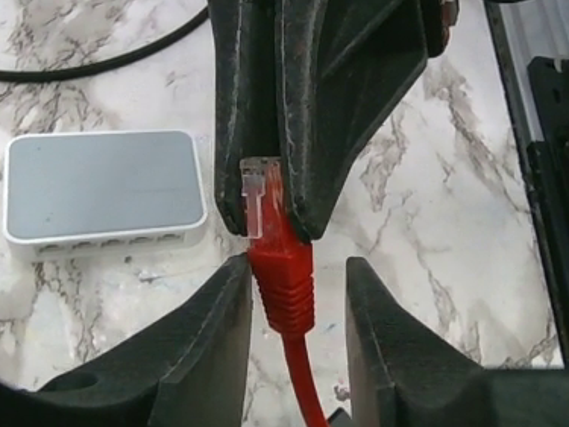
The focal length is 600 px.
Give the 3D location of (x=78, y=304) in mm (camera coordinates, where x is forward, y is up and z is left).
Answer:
(318, -47, 107)

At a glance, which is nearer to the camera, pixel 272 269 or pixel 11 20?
pixel 272 269

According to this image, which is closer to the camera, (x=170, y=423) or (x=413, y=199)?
(x=170, y=423)

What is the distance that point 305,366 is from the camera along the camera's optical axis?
0.15m

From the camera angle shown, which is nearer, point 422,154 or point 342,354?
point 342,354

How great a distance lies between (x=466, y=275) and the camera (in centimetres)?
37.1

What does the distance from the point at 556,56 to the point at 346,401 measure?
36.0cm

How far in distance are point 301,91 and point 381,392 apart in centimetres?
7.7

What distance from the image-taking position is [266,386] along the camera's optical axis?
31.4 cm

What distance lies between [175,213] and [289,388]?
11.2cm

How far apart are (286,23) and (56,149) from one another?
0.24 metres

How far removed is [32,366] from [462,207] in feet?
0.90

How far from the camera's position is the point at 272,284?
5.43 inches

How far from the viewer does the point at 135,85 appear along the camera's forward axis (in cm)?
40.0

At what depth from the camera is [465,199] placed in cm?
40.3

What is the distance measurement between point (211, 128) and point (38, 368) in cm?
17.7

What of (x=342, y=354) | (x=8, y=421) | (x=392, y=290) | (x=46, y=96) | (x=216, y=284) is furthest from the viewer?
(x=46, y=96)

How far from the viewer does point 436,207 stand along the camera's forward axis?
1.296ft

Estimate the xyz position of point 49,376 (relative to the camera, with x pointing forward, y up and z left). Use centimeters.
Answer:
(29.8, -7.9, 11.4)

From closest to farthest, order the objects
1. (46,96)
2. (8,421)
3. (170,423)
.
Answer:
(8,421)
(170,423)
(46,96)

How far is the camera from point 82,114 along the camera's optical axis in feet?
1.25

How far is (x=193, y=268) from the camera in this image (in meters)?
0.34

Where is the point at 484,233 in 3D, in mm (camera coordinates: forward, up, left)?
(391, -13, -135)
